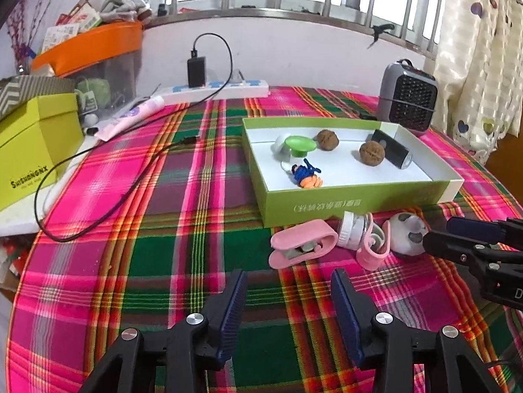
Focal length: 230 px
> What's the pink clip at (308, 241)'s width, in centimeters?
approx. 2.5 cm
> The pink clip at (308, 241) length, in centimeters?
approx. 4.6 cm
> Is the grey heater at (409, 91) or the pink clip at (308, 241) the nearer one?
the pink clip
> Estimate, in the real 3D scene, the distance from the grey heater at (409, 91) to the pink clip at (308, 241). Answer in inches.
approx. 13.7 in
